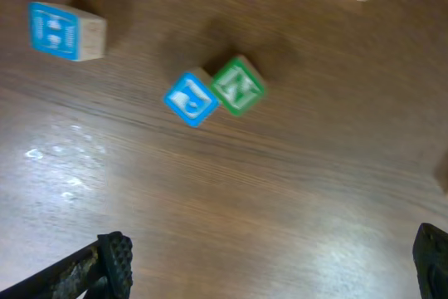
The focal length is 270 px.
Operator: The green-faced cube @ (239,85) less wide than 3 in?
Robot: yes
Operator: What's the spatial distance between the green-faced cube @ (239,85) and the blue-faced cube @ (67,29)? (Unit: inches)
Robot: ~5 in
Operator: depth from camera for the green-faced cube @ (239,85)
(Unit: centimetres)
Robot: ~19 cm
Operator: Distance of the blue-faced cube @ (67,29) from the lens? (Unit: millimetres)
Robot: ~176 mm
